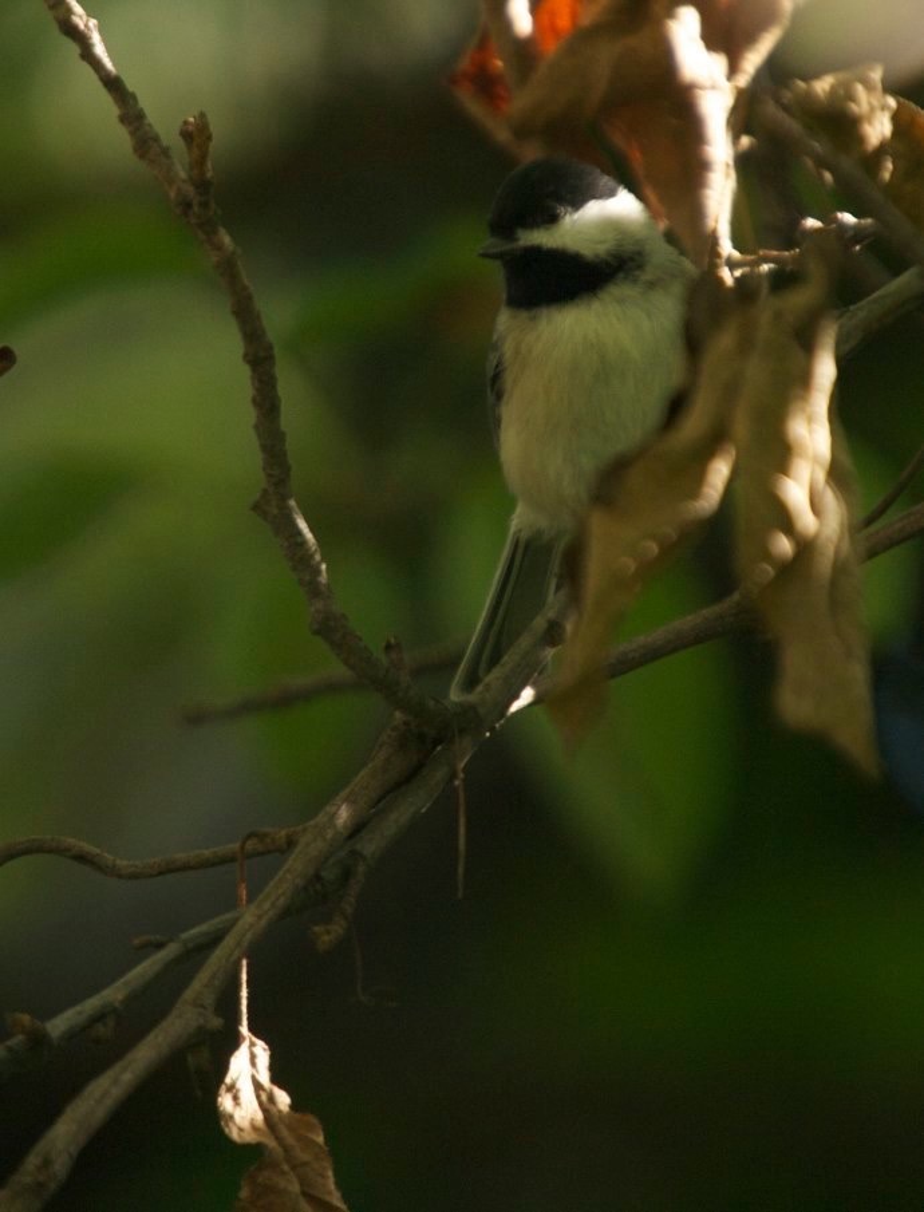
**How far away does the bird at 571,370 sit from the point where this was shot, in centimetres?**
52.5

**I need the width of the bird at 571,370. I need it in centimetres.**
4.0

